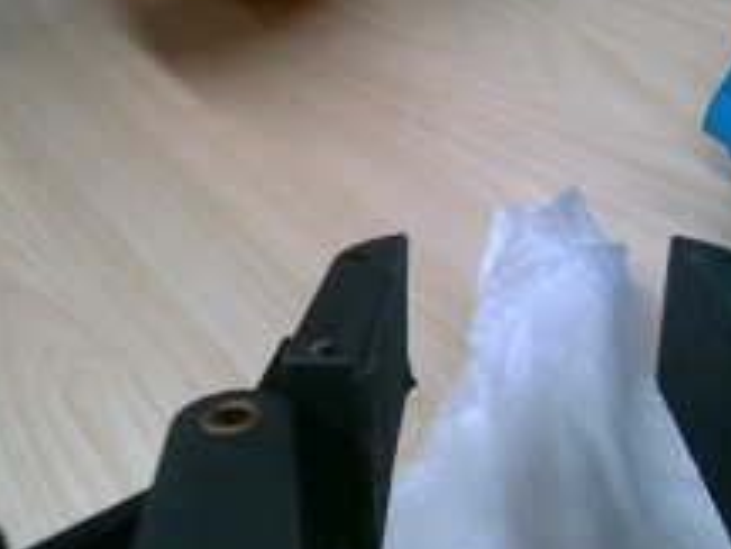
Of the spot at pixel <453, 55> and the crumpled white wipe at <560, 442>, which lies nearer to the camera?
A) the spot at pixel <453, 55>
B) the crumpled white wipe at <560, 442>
B) the crumpled white wipe at <560, 442>
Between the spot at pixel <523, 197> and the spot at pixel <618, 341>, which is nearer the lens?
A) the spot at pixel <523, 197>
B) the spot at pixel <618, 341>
B) the spot at pixel <618, 341>
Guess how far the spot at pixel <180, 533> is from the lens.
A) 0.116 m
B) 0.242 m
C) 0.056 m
C) 0.056 m
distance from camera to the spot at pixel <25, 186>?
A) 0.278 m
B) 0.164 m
A) 0.278 m
